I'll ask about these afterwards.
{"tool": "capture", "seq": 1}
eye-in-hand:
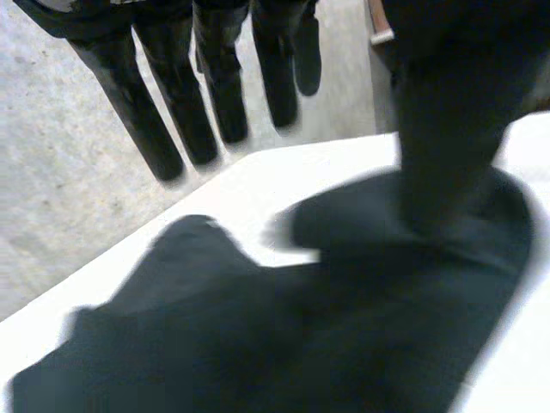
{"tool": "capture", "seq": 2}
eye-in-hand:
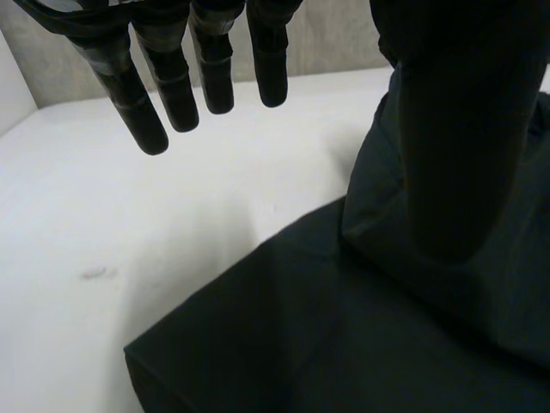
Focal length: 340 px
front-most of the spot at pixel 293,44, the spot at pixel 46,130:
The spot at pixel 46,130
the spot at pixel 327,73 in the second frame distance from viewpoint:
0.769 metres
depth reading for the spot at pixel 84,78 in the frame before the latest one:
0.712 metres
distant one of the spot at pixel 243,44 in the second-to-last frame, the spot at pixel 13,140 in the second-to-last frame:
The spot at pixel 243,44 in the second-to-last frame
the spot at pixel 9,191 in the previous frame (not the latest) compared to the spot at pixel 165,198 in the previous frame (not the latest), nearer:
The spot at pixel 9,191 in the previous frame (not the latest)
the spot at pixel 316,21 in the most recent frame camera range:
0.708 metres
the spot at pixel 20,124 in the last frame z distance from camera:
0.621 metres
